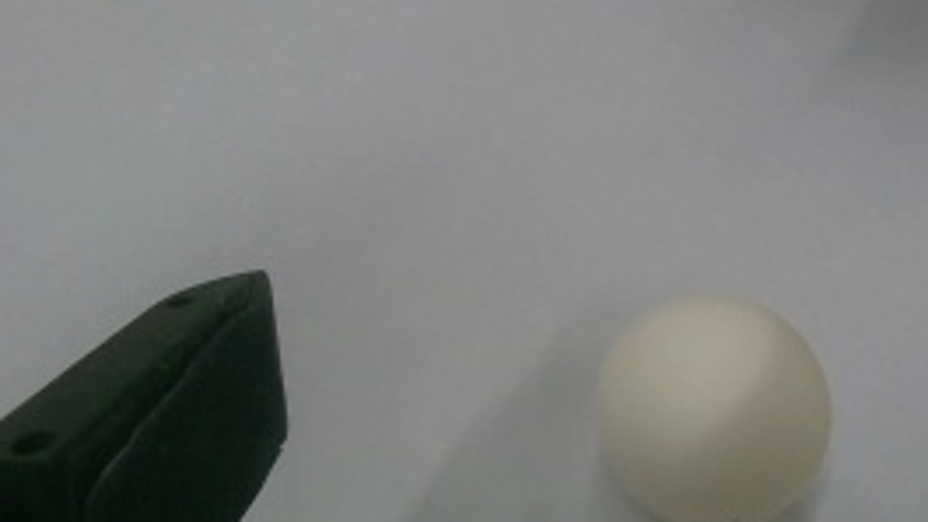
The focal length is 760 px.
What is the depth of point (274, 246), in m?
0.169
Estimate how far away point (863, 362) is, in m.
0.168
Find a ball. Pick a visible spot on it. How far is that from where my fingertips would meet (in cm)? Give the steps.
Where the fingertips would meet: at (626, 296), depth ≈ 11.2 cm
Ball: at (712, 411), depth ≈ 12.0 cm
Ahead = object depth - fingertip depth = 12.0 - 11.2 = 0.8 cm
Right of the fingertips ≈ 1.4 cm
Down from the fingertips ≈ 1.9 cm
Straight-line distance = sqrt(ahead^2 + right^2 + down^2) = sqrt(0.8^2 + 1.4^2 + 1.9^2) = 2.5 cm
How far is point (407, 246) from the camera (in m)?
0.173
